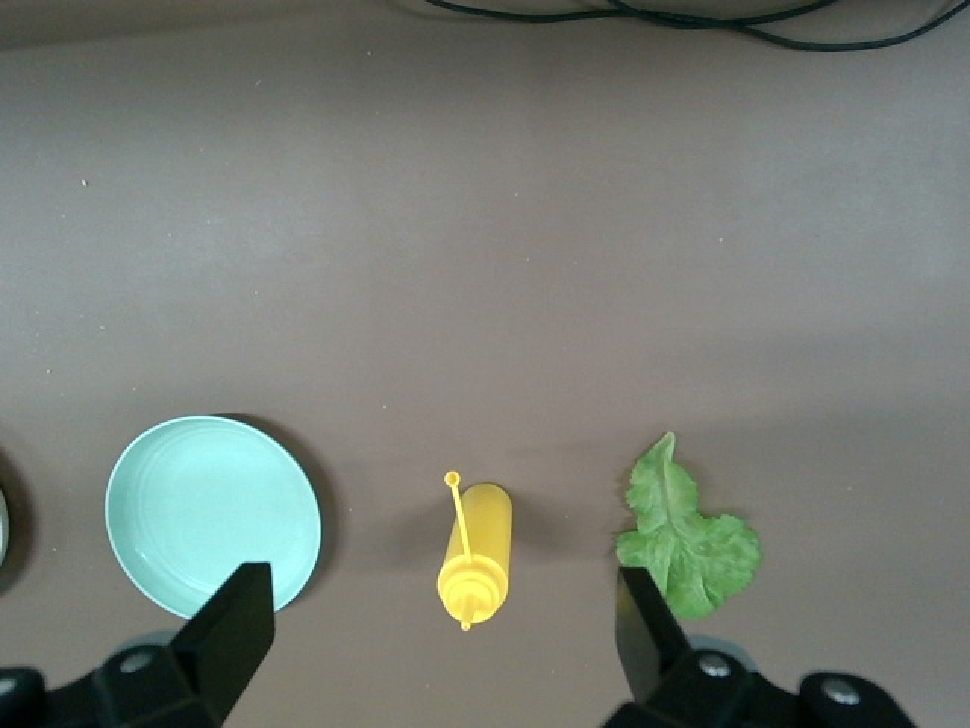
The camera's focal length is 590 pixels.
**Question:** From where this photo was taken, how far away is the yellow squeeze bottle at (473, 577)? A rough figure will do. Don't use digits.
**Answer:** Three hundred eighty-three millimetres

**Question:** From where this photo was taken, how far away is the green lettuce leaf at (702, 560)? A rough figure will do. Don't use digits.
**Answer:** Five hundred fifteen millimetres

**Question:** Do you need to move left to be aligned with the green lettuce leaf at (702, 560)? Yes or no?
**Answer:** No

